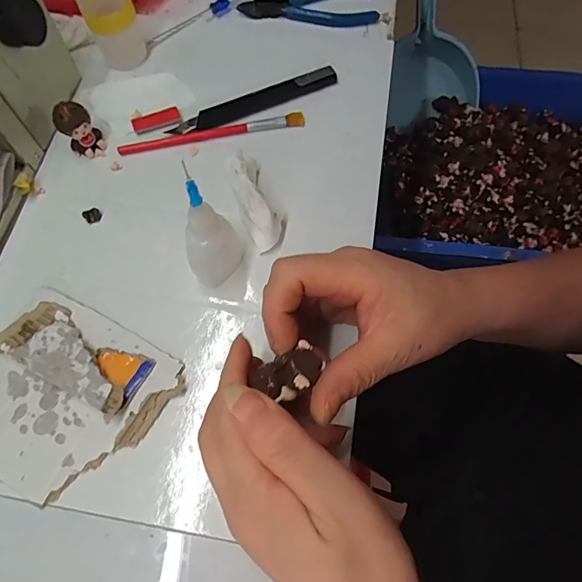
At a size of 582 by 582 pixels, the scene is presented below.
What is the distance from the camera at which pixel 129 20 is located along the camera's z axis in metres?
0.343

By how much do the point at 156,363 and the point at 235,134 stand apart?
0.185m

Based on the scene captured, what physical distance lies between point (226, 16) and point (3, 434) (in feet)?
1.257

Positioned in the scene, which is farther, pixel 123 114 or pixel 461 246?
pixel 461 246

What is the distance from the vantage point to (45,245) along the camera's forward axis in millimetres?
302

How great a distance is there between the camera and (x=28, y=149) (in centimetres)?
31.7

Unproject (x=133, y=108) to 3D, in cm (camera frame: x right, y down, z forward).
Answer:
(-12.5, -14.4, 34.5)

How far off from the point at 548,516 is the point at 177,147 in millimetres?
343

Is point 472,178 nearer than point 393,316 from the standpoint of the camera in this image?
No

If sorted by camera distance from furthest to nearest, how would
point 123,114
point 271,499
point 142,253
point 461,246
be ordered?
point 461,246
point 123,114
point 142,253
point 271,499

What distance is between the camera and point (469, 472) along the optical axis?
1.062ft

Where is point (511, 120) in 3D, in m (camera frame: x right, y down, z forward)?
(0.395, -0.306, 0.778)

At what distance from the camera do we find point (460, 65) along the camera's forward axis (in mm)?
734

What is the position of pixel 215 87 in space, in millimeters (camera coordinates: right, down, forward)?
(-63, -170, 363)

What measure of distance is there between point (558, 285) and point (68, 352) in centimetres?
30.9

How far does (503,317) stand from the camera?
0.839ft

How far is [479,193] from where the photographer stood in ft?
2.275

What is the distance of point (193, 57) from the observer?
14.84 inches

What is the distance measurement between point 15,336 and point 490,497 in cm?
32.8

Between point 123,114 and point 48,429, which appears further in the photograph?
point 123,114

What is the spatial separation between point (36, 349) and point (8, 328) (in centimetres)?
2.6

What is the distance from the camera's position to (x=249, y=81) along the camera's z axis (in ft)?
1.190

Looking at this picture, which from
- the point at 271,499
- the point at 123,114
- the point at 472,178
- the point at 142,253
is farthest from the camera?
the point at 472,178
